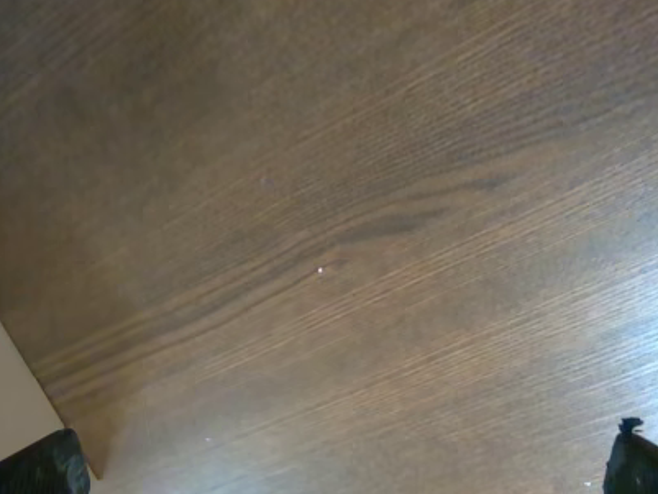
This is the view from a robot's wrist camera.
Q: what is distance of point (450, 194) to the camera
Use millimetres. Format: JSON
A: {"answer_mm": 283}
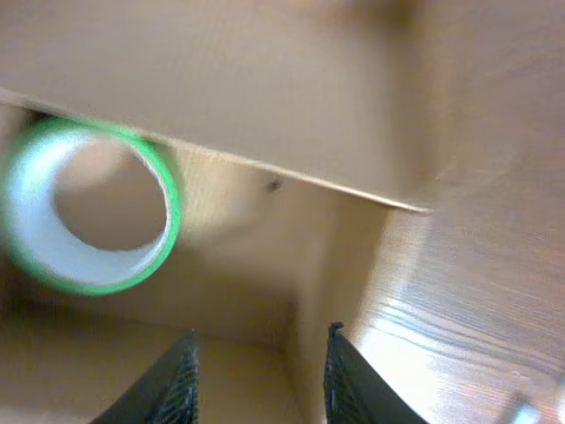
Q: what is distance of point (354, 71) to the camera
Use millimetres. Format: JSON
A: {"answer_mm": 192}
